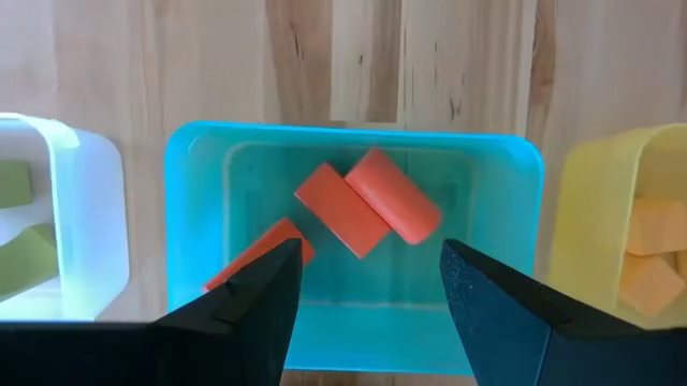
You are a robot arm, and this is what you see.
The orange bar seen at (376,178) within 4.5 centimeters of the fingers' ends? Answer yes or no. No.
does the gripper's pointing line pass within 5 centimeters of the orange block seen at (325,193)
Answer yes or no. Yes.
How far away from the viewer does the orange block seen at (325,193) sit (centimetres)? Digits only. 21.4
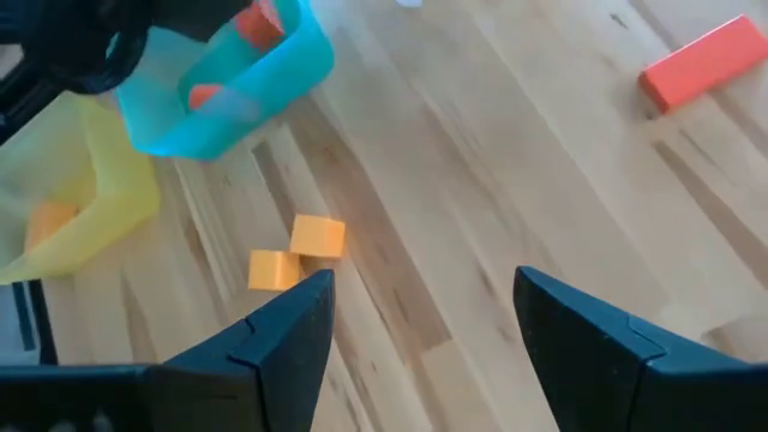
The red block seen at (729,49) within 61 centimeters of the fingers' ends? Answer yes or no. Yes.
